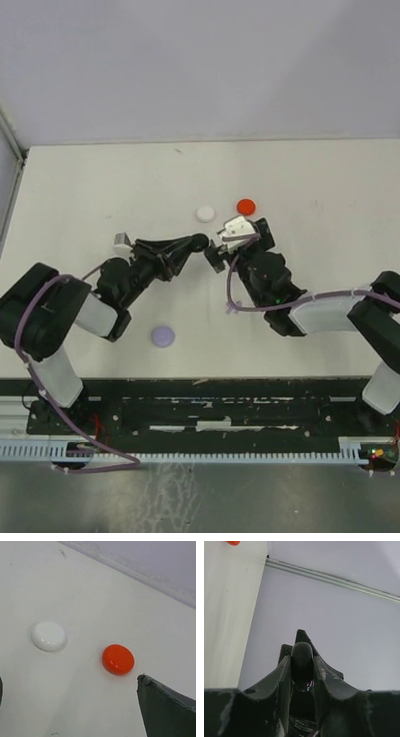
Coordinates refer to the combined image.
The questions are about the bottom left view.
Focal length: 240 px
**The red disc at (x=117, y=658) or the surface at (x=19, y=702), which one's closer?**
The surface at (x=19, y=702) is closer to the camera.

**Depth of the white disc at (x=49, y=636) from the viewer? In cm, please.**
33.1 centimeters or so.

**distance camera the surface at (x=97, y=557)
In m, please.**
0.537 meters from the camera.

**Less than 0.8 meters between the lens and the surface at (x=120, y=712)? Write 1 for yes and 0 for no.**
1

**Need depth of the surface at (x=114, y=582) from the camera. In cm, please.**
Approximately 50.6 centimeters.

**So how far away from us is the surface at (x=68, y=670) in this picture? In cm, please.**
That's 32.7 centimeters.

